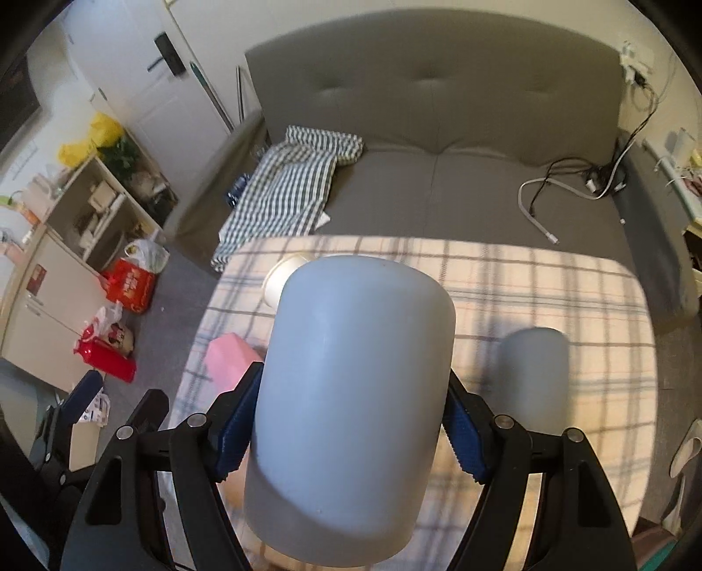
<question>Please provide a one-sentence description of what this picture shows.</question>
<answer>A black gripper holds a smooth grey cylindrical object above a table with a plaid covering, with a grey sofa and a cluttered cabinet in the background.</answer>
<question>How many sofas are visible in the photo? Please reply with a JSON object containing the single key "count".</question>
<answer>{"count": 1}</answer>
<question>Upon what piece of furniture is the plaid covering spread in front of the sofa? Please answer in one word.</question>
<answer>Table</answer>
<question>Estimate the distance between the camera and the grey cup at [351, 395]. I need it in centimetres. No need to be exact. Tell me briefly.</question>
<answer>Around 7cm.</answer>
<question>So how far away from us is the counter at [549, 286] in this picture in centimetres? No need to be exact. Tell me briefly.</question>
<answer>Maybe 24cm.</answer>
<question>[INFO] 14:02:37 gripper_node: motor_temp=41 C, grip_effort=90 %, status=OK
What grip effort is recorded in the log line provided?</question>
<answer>The recorded grip effort is 90 %.</answer>
